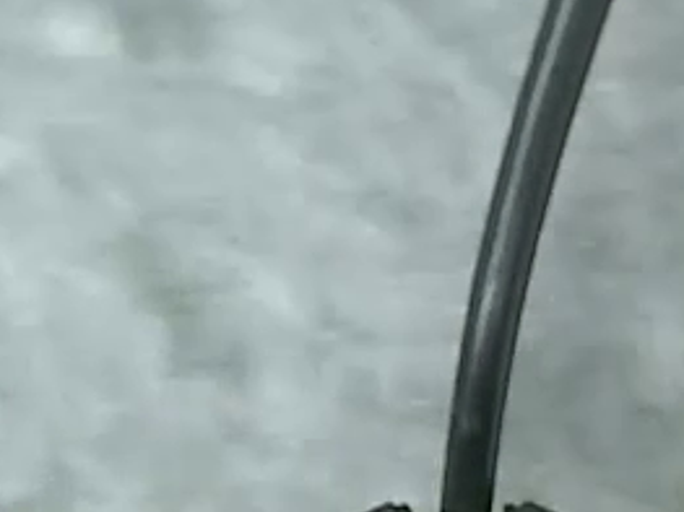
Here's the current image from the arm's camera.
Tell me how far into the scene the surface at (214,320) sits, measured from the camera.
156 mm

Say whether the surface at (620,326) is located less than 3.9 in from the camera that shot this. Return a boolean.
false

